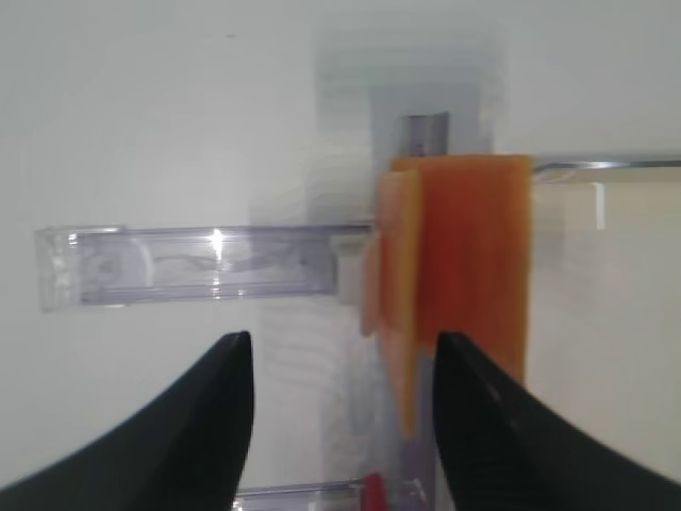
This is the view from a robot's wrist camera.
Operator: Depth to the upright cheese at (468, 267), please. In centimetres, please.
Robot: approximately 19.4 cm
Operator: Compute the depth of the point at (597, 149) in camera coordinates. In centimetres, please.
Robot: approximately 25.2 cm
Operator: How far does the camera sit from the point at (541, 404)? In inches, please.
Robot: approximately 3.4 in
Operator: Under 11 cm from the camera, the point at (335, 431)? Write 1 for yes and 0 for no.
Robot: 0
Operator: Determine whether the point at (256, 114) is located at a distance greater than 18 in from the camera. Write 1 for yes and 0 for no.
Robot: 0
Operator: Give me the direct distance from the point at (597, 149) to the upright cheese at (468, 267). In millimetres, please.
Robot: approximately 109 mm
